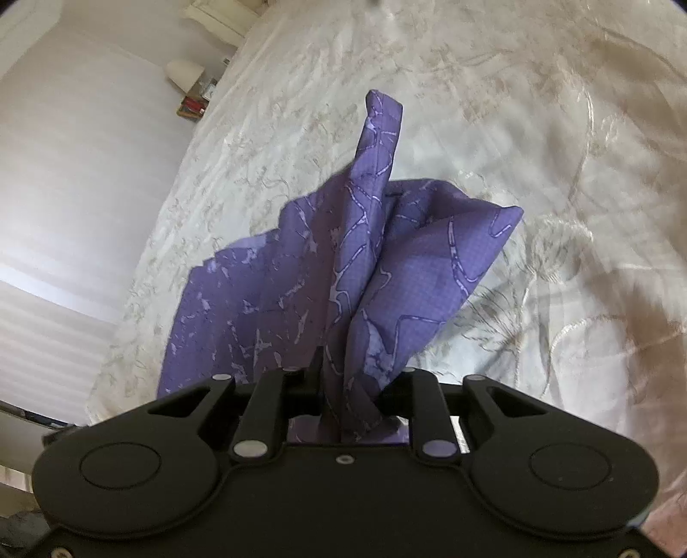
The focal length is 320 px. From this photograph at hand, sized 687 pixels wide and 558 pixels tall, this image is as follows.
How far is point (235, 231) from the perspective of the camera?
45.5 cm

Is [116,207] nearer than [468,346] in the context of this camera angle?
No

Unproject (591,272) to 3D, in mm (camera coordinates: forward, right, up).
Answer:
(128, 122, 9)

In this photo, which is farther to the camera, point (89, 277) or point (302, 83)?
point (89, 277)

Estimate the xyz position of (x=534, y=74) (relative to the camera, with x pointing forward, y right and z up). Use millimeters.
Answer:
(167, 136, 159)

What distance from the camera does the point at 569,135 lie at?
14.5 cm

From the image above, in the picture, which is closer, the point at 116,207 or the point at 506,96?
the point at 506,96

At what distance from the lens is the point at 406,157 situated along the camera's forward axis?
24.8cm

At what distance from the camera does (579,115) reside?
13.8cm

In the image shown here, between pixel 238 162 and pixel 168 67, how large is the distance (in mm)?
1758

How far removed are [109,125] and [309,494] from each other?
211.5 centimetres

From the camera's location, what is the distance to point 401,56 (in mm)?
310

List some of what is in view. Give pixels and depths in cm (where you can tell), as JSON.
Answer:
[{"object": "white lamp", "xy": [185, 74], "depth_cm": 147.8}, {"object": "bedspread", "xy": [536, 150], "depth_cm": 16.5}, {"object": "purple garment", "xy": [365, 274]}, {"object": "pale floor", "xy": [64, 193]}]

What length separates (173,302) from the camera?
0.55 m

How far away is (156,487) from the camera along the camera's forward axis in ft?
0.13

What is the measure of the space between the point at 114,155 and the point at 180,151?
456 mm

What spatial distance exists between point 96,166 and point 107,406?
1.43 m

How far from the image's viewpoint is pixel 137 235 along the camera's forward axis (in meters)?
1.43
